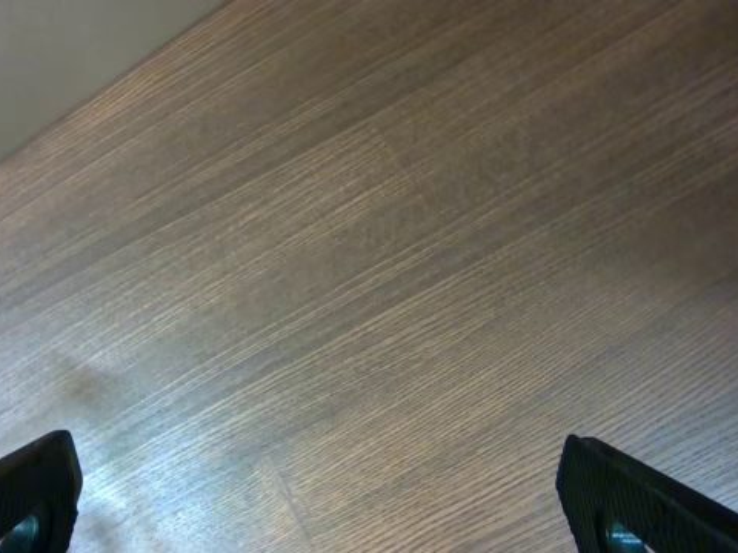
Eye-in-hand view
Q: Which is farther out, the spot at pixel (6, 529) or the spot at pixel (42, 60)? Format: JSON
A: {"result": "spot at pixel (42, 60)"}
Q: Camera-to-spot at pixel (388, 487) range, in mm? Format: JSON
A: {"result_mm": 303}
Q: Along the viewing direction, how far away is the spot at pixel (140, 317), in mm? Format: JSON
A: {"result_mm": 329}
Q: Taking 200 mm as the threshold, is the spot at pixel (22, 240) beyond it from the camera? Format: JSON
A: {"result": true}
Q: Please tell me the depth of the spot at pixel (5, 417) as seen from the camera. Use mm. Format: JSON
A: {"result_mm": 325}
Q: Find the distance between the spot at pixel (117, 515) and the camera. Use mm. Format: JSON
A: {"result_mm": 311}
